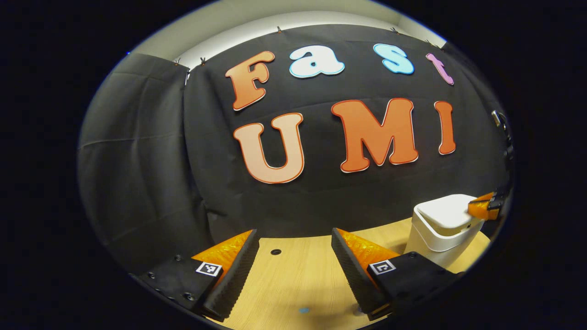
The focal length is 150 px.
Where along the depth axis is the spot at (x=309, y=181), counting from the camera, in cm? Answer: 52.9 centimetres
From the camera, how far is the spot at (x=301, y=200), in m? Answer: 0.550 metres
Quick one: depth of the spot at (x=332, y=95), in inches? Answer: 18.0 inches
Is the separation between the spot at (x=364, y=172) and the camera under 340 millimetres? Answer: No
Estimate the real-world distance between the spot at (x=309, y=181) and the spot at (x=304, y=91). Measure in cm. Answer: 38.5 centimetres
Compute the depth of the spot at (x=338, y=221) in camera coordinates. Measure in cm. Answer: 54.5 centimetres
